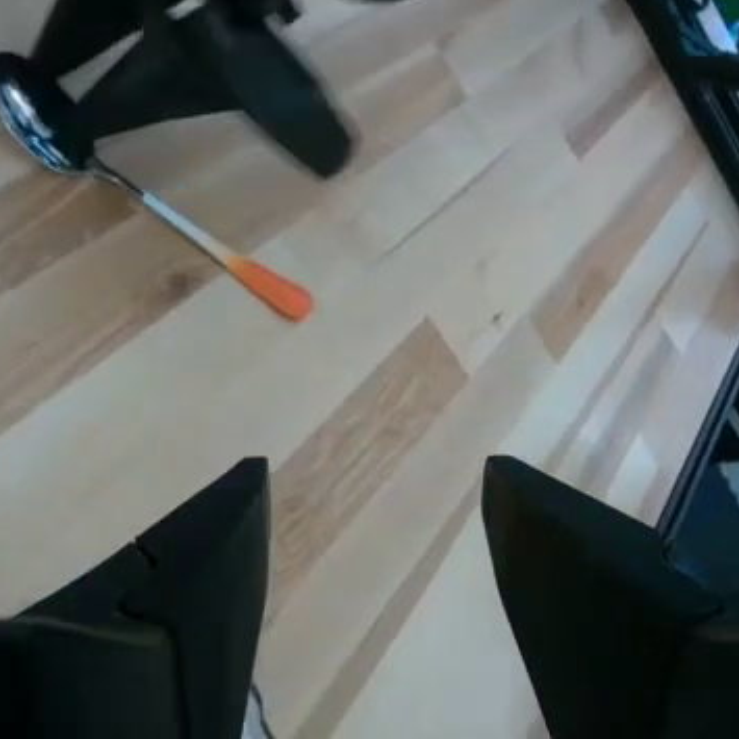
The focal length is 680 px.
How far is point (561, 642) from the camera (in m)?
0.081
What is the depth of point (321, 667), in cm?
31.0
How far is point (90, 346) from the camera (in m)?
0.279
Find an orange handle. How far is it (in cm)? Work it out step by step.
Pixel: (275, 290)
Edges: (229, 259), (308, 312)
Span in pixels = sqrt((308 - 229)**2 + (312 - 259)**2) = 95 px
Physical span ~ 4.8 cm
Distance from the camera = focal length * physical span / span in pixels = 680 * 4.8 / 95 = 34.4 cm
